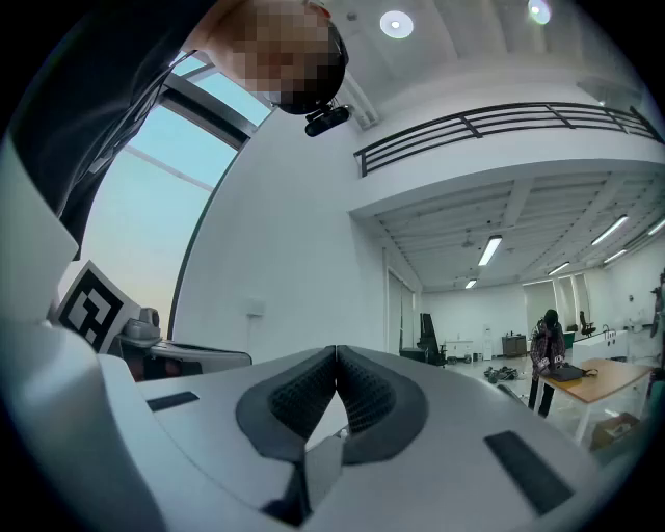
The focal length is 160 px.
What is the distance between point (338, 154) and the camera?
1.768 metres

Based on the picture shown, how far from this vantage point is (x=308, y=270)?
1.116 metres

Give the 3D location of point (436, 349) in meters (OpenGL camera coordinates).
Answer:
(3.109, -2.502, -4.121)

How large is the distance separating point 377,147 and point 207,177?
233.1cm

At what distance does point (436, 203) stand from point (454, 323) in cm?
479.1

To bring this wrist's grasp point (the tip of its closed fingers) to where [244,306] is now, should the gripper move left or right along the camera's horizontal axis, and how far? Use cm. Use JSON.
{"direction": "left", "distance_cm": 46.6}

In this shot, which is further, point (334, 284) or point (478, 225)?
point (478, 225)

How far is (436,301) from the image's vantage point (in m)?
5.079

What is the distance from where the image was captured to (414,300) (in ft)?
17.061

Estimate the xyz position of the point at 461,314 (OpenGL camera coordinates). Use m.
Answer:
(4.280, -1.533, -4.468)

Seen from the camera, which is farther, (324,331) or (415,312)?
(415,312)

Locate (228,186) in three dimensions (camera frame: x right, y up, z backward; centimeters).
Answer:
(-59.8, 45.5, -69.4)

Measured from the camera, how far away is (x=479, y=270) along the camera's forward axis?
3553 mm

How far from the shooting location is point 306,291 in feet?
3.511

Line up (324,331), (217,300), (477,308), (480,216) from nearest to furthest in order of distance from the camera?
(217,300) → (324,331) → (480,216) → (477,308)

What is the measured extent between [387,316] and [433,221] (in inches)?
62.69

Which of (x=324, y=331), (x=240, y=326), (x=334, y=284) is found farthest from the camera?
(x=334, y=284)

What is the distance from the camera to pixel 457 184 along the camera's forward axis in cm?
113.2

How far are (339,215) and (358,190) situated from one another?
458 mm

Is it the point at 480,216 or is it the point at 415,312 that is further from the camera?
the point at 415,312

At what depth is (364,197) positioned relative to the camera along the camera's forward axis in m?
1.630

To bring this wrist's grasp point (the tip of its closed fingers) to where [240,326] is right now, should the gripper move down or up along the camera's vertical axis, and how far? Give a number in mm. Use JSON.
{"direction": "down", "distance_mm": 231}

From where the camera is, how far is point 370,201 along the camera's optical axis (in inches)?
61.64

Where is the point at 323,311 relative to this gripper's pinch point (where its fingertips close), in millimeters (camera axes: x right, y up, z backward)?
(-101, -268, -1083)

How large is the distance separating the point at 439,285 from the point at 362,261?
4.756 meters

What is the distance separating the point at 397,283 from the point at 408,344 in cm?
217.9

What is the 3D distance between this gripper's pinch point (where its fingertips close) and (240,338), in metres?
0.793
